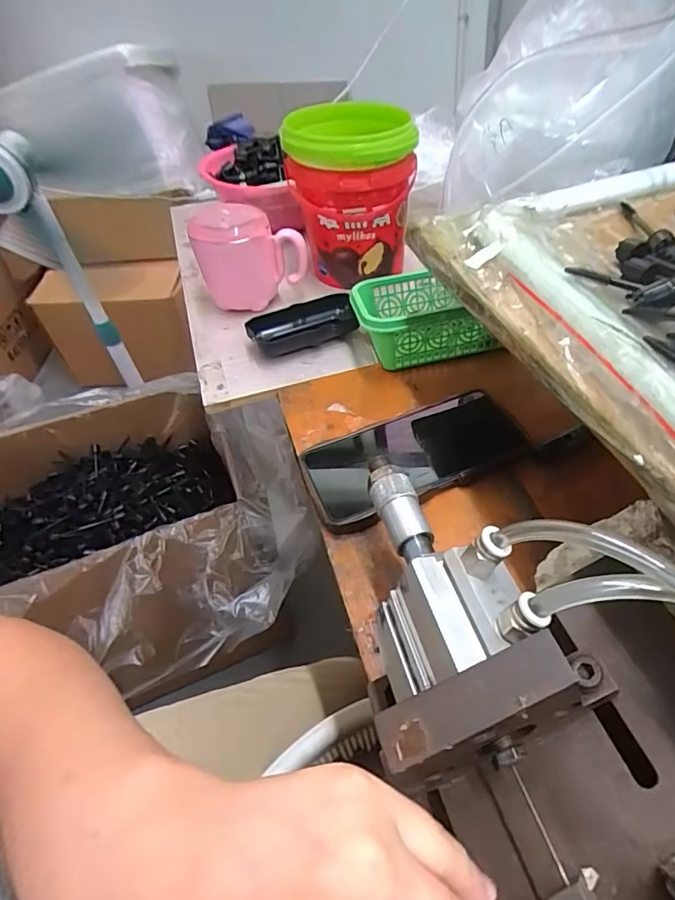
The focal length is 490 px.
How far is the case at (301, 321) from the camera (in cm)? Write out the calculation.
Endpoints: (252, 341), (353, 309)
Real size ≈ 10.7 cm
Apparent size = √((353 - 252)² + (341 - 309)²) = 106 px
Distance = focal length · real size / apparent size = 490 · 10.7 / 106 = 49.5 cm
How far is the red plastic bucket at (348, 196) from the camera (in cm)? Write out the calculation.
Endpoints: (348, 101), (348, 289)
Real size ≈ 20.7 cm
Apparent size = 289 - 101 = 188 px
Distance = focal length · real size / apparent size = 490 · 20.7 / 188 = 54.0 cm
